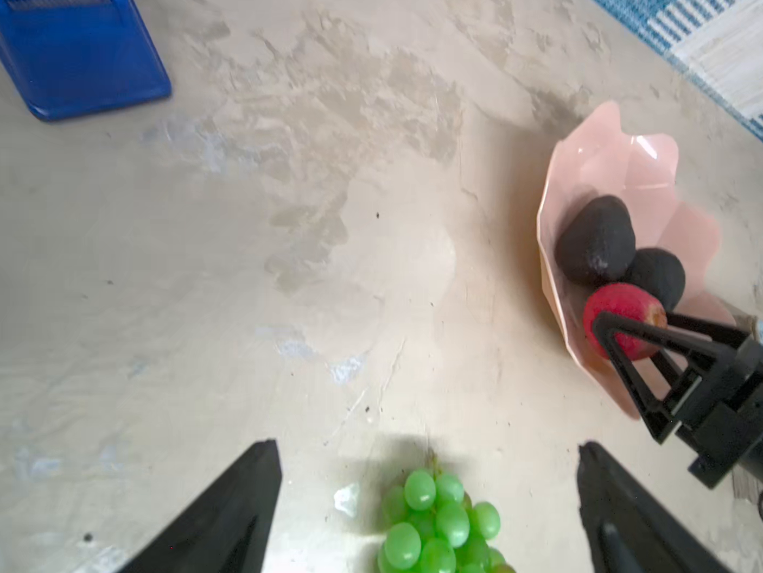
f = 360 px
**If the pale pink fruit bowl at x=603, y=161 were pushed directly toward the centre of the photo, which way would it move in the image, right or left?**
left

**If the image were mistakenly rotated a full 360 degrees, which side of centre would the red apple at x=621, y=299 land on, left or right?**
right

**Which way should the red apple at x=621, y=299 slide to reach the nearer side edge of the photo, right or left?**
right

